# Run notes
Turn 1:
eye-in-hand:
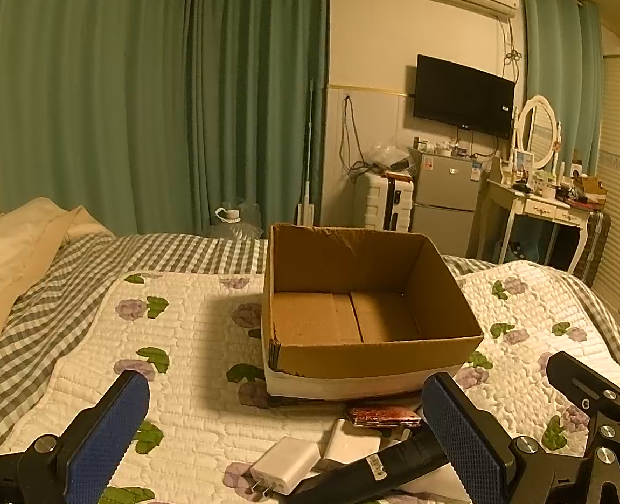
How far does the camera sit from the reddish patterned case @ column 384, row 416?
285mm
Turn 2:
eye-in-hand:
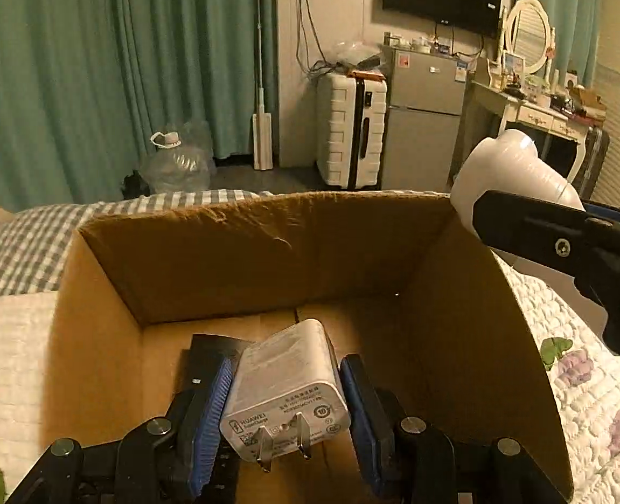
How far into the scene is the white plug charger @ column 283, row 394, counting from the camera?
87mm
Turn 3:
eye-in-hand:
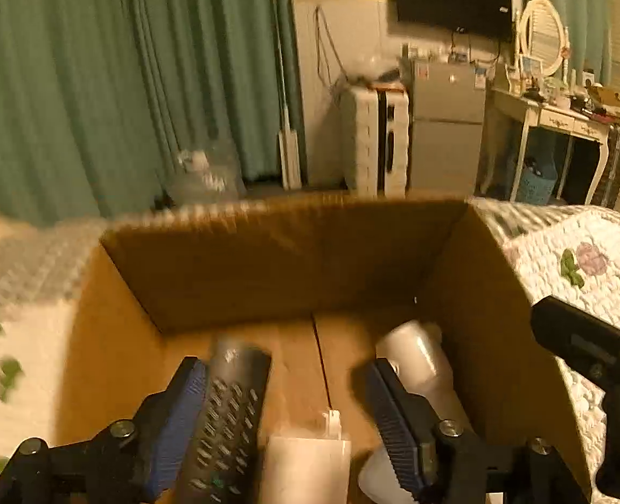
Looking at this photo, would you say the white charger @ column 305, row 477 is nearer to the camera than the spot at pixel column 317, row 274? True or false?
true
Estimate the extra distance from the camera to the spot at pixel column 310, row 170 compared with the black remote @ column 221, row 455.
1868mm
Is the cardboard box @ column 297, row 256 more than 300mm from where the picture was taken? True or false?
false
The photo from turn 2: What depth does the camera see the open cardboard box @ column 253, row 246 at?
179mm
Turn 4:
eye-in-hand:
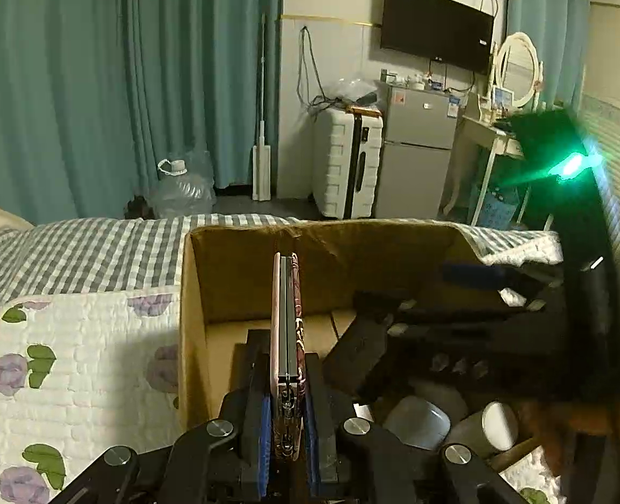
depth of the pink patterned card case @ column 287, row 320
107mm
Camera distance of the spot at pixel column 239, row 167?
2039mm
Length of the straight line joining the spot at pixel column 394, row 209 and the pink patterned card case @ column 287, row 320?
1762mm
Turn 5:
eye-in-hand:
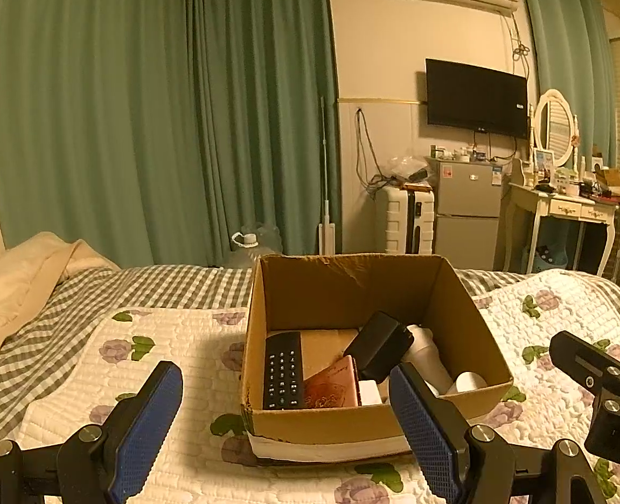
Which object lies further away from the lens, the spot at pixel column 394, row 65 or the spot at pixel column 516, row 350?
the spot at pixel column 394, row 65
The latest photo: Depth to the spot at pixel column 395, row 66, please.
1817mm
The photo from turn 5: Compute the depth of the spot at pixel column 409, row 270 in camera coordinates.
372mm
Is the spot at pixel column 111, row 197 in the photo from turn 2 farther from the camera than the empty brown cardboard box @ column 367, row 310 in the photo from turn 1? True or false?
true
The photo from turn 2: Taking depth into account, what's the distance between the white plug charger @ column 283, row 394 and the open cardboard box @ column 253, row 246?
104mm
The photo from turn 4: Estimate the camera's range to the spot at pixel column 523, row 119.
91mm
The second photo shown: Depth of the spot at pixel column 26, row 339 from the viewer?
191mm
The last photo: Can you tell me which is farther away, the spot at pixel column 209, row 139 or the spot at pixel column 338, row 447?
the spot at pixel column 209, row 139
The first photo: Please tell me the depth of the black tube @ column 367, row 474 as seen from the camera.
221mm
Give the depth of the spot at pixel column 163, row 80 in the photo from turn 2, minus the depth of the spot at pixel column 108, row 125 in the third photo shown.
324mm
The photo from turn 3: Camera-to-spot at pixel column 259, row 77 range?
1732mm
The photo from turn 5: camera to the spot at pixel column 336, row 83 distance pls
1914mm
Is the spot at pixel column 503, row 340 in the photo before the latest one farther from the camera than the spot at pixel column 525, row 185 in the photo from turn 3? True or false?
false
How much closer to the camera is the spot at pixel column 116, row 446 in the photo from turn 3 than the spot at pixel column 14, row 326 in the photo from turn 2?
135mm
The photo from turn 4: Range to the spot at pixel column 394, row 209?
1785mm
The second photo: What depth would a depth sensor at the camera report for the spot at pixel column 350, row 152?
1557mm
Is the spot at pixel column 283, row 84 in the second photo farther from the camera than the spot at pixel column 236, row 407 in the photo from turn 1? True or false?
true
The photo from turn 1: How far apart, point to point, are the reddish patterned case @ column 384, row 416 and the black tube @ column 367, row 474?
72mm
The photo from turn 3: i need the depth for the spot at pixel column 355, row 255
203mm
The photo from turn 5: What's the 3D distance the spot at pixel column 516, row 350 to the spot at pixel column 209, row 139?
2108mm
